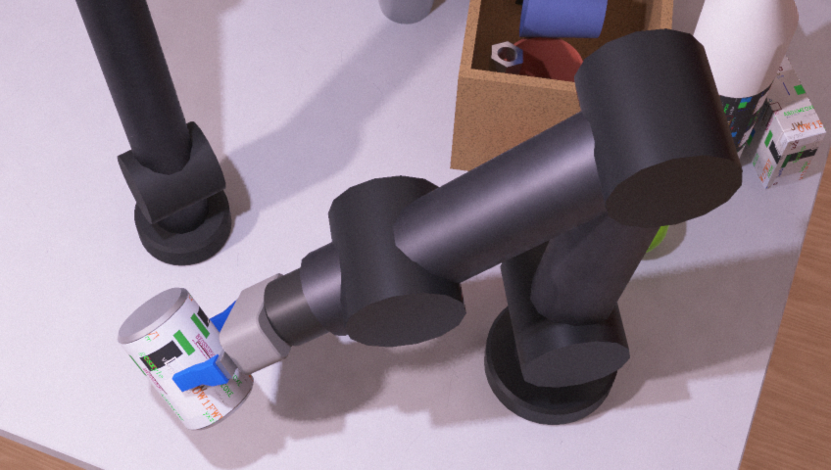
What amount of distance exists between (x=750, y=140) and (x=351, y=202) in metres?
0.547

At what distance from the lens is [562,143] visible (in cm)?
99.7

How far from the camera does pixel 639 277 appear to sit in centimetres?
140.6

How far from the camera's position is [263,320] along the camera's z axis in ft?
3.739

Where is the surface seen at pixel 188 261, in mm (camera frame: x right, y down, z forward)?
(-230, 27, 1389)

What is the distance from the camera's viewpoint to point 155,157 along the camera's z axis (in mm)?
1272

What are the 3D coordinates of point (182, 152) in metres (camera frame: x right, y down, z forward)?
(-0.218, -0.077, 1.284)

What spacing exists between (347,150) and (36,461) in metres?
1.074

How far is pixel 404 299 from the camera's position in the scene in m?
1.066

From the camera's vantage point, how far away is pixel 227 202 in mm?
1400

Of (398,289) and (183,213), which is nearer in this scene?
(398,289)

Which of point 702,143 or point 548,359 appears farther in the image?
point 548,359

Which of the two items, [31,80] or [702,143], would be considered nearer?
[702,143]

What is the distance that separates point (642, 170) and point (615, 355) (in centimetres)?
32.7

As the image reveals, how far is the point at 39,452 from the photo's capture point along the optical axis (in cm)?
227.4

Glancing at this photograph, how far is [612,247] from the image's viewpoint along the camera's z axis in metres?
1.067

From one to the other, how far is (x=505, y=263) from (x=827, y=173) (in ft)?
4.894
